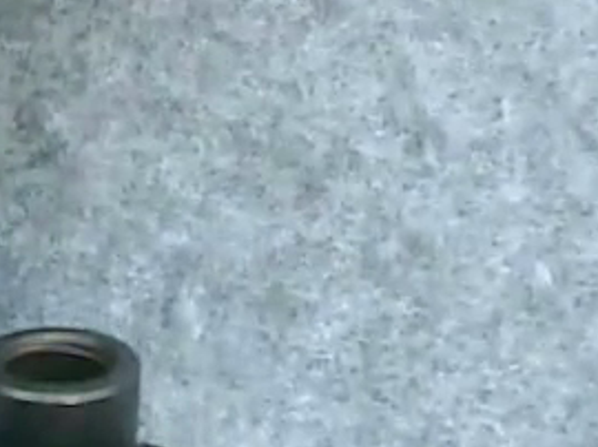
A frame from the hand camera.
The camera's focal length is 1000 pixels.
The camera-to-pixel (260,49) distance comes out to 5.8in.
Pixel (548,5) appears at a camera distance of 6.0in.
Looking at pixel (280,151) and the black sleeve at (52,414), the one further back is pixel (280,151).
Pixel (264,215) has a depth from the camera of 5.7in.
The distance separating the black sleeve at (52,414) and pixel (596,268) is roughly 3.3in.
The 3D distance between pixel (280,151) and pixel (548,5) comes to 1.7in.
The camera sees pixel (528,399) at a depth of 5.7in.
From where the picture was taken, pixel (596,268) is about 5.8in away.
